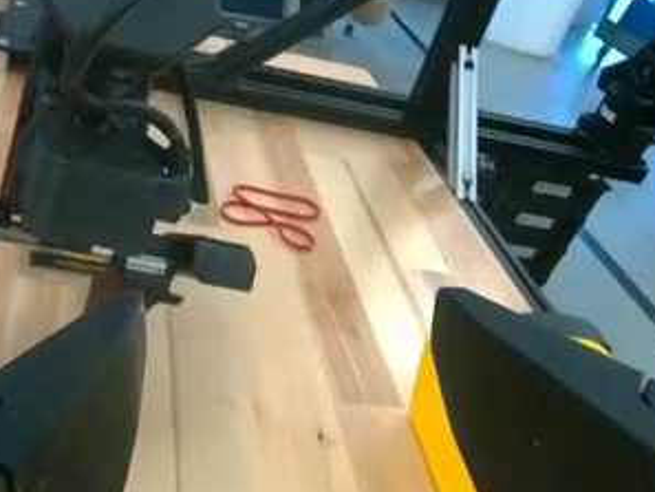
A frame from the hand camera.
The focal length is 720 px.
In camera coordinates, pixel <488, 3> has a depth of 67.8 cm.
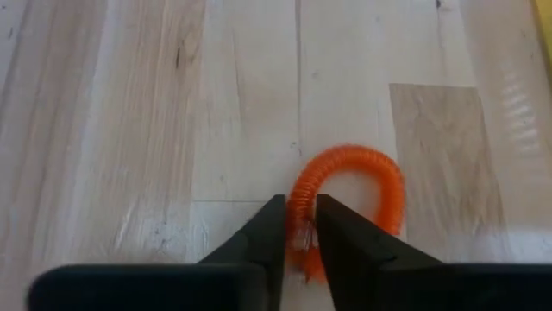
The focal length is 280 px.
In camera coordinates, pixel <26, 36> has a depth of 11.5 cm.
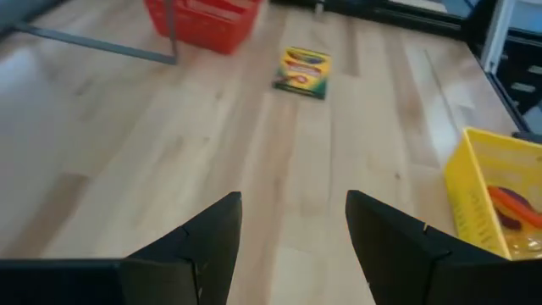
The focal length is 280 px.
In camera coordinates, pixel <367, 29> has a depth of 53.2 cm.
